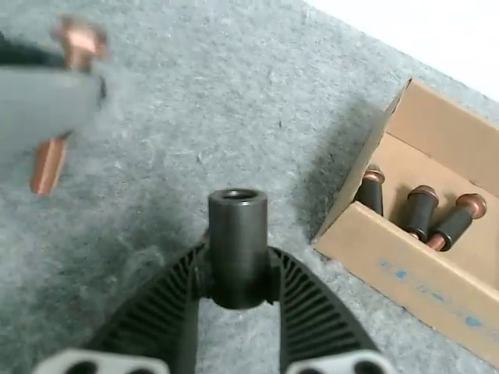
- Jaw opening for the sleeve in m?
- 0.020 metres
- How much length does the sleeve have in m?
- 0.040 metres
